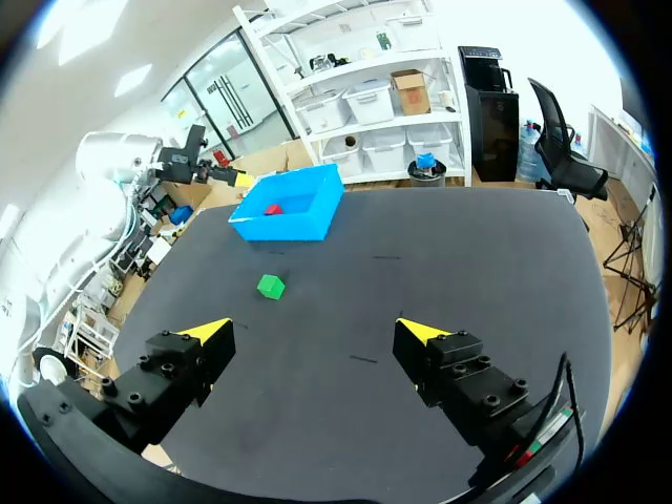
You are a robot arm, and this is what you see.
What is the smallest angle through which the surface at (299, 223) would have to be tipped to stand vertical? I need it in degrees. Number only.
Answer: 1
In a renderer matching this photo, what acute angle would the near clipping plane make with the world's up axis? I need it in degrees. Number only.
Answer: 45
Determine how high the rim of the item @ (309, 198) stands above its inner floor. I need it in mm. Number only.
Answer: 69
